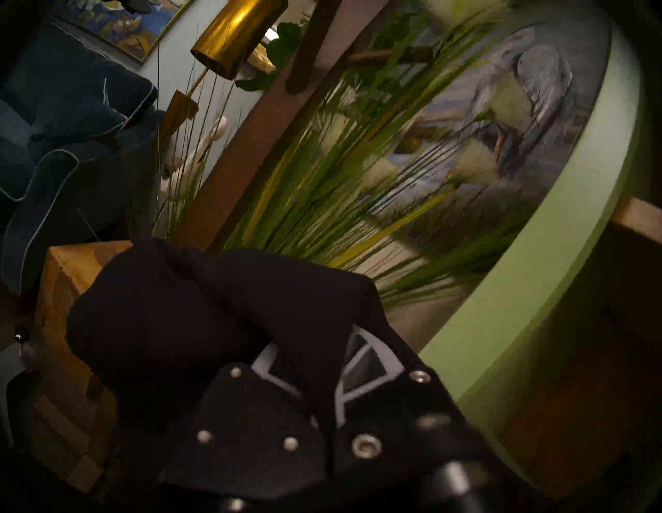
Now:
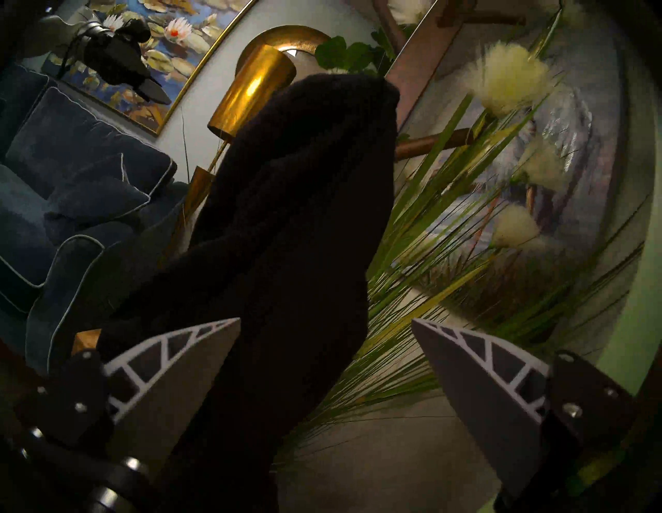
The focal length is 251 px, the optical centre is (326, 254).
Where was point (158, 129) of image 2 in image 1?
[144, 57]
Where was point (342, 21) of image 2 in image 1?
out of view
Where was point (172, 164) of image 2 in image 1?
[153, 89]
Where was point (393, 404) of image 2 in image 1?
hidden
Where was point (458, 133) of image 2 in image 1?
[416, 51]
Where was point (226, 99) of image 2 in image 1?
[212, 26]
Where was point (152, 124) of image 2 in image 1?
[139, 52]
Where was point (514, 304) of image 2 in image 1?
[465, 239]
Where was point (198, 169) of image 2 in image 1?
[177, 93]
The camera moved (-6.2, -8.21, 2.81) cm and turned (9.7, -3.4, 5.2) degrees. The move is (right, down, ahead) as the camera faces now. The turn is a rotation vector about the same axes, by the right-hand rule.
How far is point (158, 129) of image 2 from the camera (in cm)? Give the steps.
In image 1: (144, 57)
Lens distortion: too large to triangulate
Estimated depth ≈ 134.5 cm
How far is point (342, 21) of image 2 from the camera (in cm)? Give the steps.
In image 1: out of view, so can't triangulate
Estimated depth ≈ 145.3 cm
